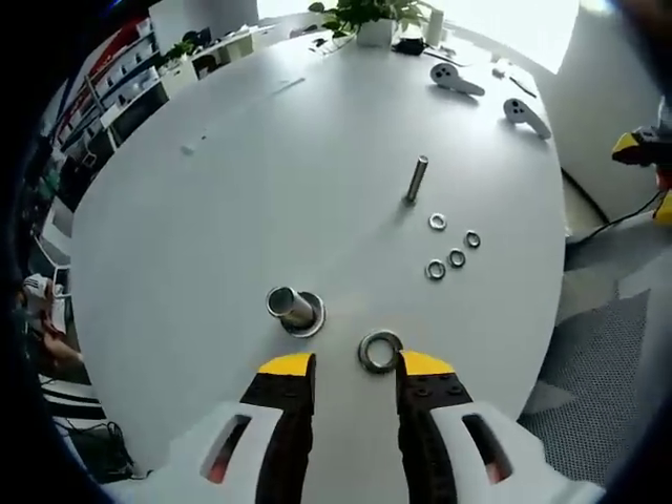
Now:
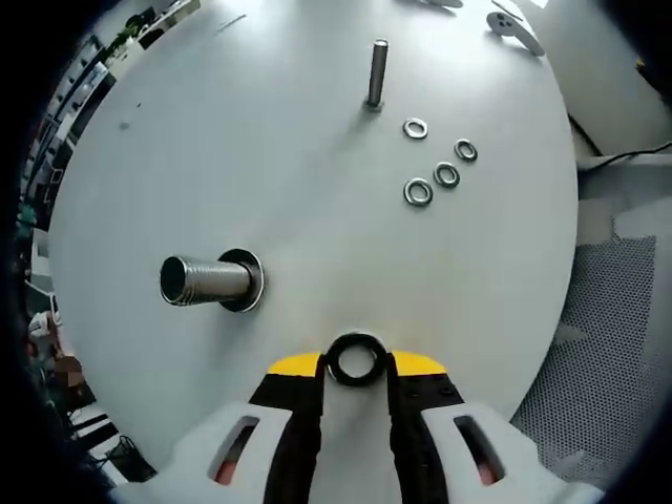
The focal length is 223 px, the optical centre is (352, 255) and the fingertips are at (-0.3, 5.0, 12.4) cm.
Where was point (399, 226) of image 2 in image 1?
[419, 293]
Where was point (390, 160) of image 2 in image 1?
[417, 243]
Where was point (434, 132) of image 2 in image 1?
[450, 225]
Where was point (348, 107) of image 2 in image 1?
[391, 199]
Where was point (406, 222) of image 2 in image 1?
[425, 290]
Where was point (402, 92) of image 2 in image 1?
[431, 189]
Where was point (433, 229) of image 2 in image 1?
[443, 298]
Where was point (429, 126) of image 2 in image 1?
[447, 220]
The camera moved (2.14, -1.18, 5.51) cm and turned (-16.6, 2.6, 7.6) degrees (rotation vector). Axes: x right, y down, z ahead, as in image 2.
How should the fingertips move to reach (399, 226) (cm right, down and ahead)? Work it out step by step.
Same point in image 1: (419, 293)
Lens distortion: too large to triangulate
Depth ≈ 13.0 cm
Right of the camera = (x - centre x) × depth / focal length = (399 - 352) × 13.0 / 223 = 2.7 cm
Down from the camera = (y - centre y) × depth / focal length = (226 - 255) × 13.0 / 223 = -1.7 cm
From the fingertips = (right, down, depth) - fingertips = (2.7, -1.7, 13.0) - (-0.3, 5.0, 12.4) = (3.0, -6.7, 0.6) cm
Between the fingers? no
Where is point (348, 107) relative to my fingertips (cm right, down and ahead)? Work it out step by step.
Same point in image 1: (391, 199)
Lens distortion: too large to triangulate
Depth ≈ 14.0 cm
Right of the camera ≈ -0.4 cm
Down from the camera ≈ -11.1 cm
From the fingertips = (right, down, depth) - fingertips = (-0.4, -11.1, 14.0) - (-0.3, 5.0, 12.4) = (-0.1, -16.1, 1.6) cm
Between the fingers? no
